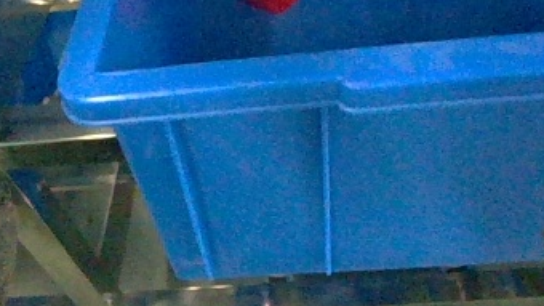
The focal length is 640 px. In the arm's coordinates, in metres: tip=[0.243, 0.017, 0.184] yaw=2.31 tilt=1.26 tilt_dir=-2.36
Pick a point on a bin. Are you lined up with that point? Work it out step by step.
Bin: at (375, 92)
Where the gripper would land if it went straight down: below the image
Offset right in the image ≈ 0.032 m
Offset up in the image ≈ 0.103 m
Image right, in the arm's axes = (cos(yaw), sin(yaw)) = (cos(2.31), sin(2.31)) = (-0.674, 0.739)
Image up, in the arm's axes = (-sin(yaw), cos(yaw)) = (-0.739, -0.674)
Move = offset right * image right + offset up * image up = 0.032 * (-0.674, 0.739) + 0.103 * (-0.739, -0.674) = (-0.098, -0.046) m
New position = tip + move = (0.243, 0.017) + (-0.098, -0.046) = (0.145, -0.029) m
Length of the move = sqrt((-0.098)^2 + (-0.046)^2) = 0.108 m
Lined up (within 0.02 m)? 0.108 >= 0.02, so no
